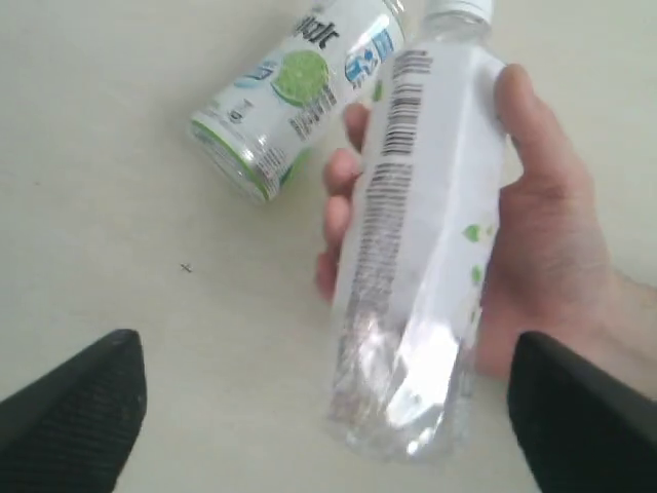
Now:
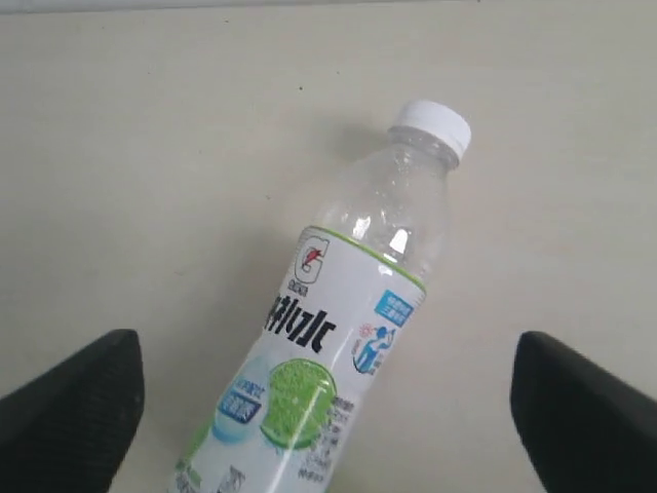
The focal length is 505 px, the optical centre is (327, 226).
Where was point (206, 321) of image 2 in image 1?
[222, 63]
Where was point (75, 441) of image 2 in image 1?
on the gripper
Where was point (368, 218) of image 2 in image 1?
out of view
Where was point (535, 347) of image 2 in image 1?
on the gripper
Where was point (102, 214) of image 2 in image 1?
out of view
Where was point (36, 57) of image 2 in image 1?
out of view
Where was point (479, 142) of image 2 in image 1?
out of view
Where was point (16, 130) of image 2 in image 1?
out of view
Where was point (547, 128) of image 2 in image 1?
out of view
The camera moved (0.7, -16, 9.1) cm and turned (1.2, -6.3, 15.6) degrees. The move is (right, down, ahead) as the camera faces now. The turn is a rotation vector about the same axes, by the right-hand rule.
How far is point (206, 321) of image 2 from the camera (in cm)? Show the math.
Match in image 1: (222, 63)
Lens distortion: small
Corrected for the turn = (222, 63) rotated by (-1.2, 6.3, -15.6) degrees = (241, 104)
Shift in y = 104 − 321 = -217 px
Pixels from centre = 104 − 226 = -122 px
Depth = (focal length × move down − pixels from centre × move ahead) ÷ shift = (505 × (-16) − (-122) × 9.1) ÷ (-217) = (-8080 − (-1110.2)) ÷ (-217) = -6969.8 ÷ (-217) = 32.1 cm
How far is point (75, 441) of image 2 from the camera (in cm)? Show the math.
Match in image 1: it moves with the camera, so can't triangulate
Estimated depth ≈ 9.0 cm
